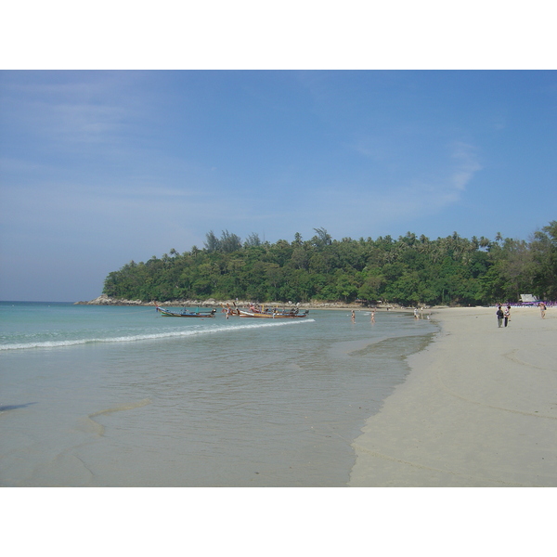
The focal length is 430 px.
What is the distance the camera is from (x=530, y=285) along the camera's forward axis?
67.8m

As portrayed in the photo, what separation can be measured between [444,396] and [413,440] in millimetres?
3229

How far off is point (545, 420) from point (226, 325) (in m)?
39.4

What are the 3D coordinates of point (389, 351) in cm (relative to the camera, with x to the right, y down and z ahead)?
(500, 329, 1955)

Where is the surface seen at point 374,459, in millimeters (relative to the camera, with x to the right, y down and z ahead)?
(1291, 2438, 5824)

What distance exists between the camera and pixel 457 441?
6410 mm

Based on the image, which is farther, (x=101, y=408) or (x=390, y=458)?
(x=101, y=408)

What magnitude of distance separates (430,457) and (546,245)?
70.8 m

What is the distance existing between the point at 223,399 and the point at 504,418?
567cm

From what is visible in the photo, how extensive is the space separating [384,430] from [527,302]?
6994 centimetres

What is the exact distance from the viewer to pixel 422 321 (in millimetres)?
53812

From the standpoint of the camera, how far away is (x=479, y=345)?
1883cm

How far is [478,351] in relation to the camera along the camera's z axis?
16.7m

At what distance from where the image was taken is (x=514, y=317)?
40469 millimetres

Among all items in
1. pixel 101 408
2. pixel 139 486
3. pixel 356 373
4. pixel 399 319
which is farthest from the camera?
pixel 399 319

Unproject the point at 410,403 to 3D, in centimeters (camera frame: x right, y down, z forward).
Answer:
(274, 258, 897)

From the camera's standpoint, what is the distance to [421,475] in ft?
17.1

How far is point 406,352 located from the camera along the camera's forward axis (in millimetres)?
19062

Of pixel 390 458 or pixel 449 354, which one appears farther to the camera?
pixel 449 354

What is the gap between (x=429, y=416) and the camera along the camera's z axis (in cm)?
789

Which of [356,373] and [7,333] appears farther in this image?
[7,333]

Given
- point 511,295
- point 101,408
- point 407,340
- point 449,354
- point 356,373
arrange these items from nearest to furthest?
1. point 101,408
2. point 356,373
3. point 449,354
4. point 407,340
5. point 511,295

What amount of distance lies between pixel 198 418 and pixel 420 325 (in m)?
40.3
